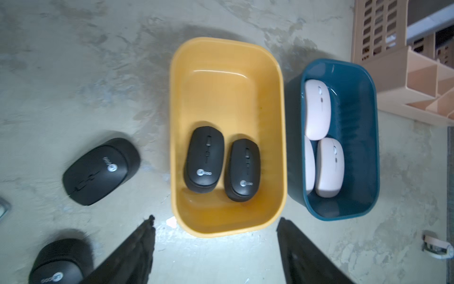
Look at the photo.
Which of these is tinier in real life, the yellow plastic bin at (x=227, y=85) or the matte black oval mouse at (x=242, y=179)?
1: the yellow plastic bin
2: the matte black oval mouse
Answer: 2
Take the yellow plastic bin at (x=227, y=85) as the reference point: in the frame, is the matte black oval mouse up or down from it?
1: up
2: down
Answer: 2
